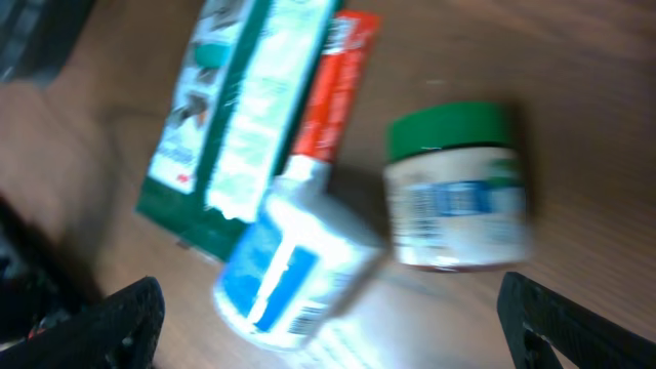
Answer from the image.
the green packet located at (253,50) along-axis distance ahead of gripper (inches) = 8.9
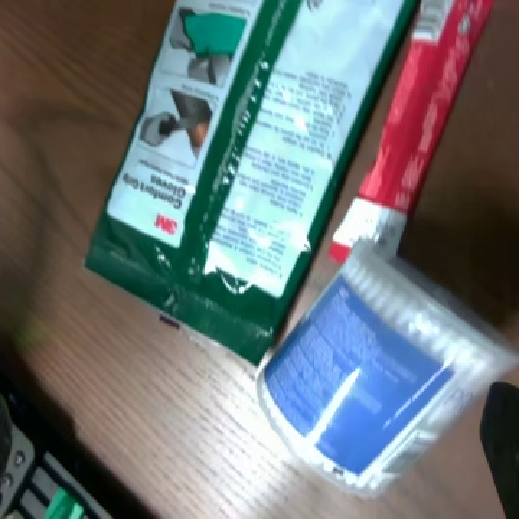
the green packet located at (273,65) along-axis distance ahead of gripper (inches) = 7.8
